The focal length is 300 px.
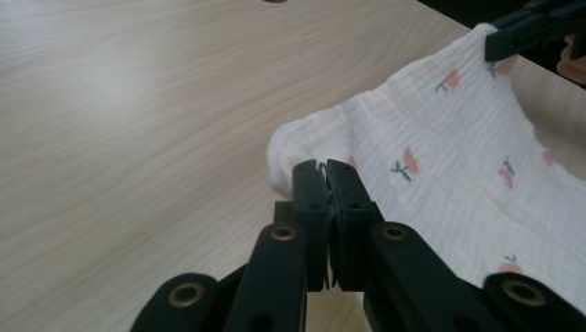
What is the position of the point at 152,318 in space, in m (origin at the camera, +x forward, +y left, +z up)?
(0.051, 0.024, -0.027)

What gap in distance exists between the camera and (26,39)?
226mm

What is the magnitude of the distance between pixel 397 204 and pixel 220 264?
4.17 inches

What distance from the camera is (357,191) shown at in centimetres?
8.7

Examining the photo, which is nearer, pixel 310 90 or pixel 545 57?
pixel 310 90

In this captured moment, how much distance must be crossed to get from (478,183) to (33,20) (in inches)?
14.83

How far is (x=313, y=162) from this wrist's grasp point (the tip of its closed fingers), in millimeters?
8

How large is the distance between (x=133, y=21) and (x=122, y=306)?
0.820 feet

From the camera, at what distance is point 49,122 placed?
184 millimetres

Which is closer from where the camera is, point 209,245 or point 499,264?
point 209,245

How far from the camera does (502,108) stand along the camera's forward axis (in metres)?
0.252

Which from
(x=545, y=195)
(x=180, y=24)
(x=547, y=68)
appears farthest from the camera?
(x=547, y=68)

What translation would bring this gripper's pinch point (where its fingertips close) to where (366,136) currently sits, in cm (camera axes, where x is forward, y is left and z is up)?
(6.5, -3.4, 2.4)

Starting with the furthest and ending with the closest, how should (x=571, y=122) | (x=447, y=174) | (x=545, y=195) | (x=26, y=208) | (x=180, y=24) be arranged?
(x=571, y=122) > (x=180, y=24) > (x=545, y=195) > (x=447, y=174) > (x=26, y=208)

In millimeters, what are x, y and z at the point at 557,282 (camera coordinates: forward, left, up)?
(191, -171, -75)

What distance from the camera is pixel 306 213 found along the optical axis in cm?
7.9

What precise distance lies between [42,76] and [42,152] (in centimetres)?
7.2

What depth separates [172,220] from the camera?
16.2 cm

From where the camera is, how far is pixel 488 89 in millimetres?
243

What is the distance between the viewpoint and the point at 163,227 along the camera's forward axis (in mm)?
159

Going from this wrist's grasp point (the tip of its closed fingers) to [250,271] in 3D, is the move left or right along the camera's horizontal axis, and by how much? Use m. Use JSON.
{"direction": "left", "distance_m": 0.019}

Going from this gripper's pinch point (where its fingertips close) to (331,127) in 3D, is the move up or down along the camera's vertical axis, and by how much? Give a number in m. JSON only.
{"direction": "up", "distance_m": 0.027}

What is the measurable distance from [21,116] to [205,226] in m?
0.135

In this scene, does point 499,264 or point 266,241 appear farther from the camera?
point 499,264

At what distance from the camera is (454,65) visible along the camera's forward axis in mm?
221

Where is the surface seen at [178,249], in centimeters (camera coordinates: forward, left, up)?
(15.3, 5.8, -4.3)

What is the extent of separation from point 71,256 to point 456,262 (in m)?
0.210
